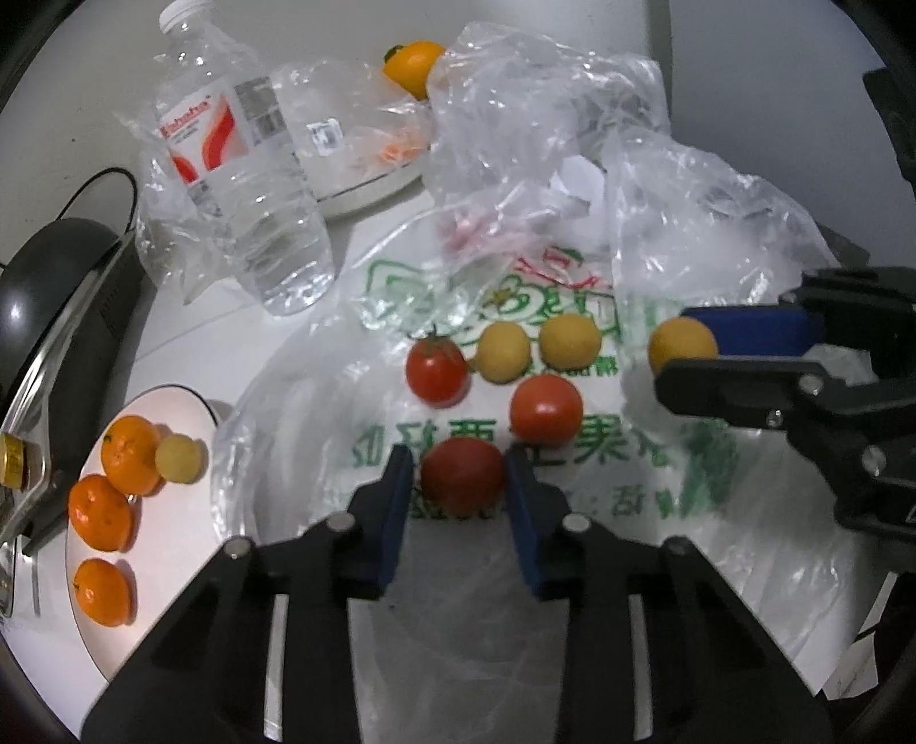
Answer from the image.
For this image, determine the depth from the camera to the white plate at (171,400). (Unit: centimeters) 14.5 centimeters.
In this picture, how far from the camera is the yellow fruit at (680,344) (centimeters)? I'd say 9.2 centimeters.
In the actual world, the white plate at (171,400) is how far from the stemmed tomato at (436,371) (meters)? About 0.149 meters.
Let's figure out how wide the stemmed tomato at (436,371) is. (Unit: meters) About 0.025 meters, judging by the image.
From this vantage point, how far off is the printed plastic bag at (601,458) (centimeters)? Looks like 12.5 centimeters.
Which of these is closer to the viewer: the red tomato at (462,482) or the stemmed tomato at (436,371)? The red tomato is in front.
